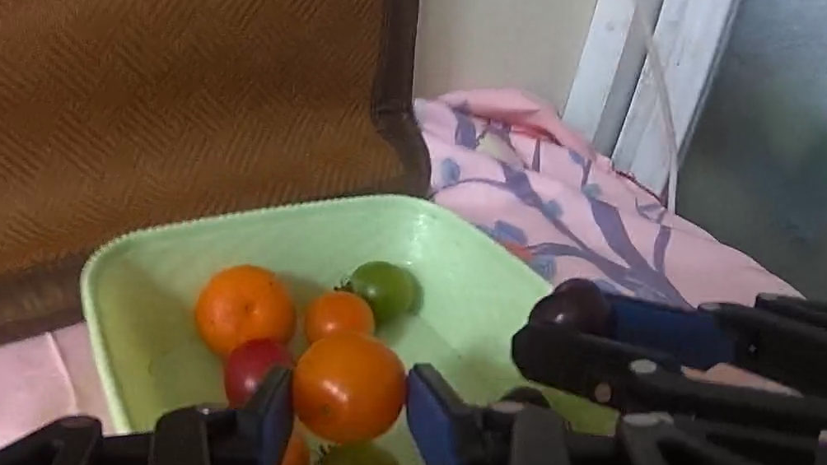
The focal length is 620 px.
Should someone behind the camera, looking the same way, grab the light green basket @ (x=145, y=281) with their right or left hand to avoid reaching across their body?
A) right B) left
B
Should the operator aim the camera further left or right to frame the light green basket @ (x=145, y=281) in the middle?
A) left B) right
A
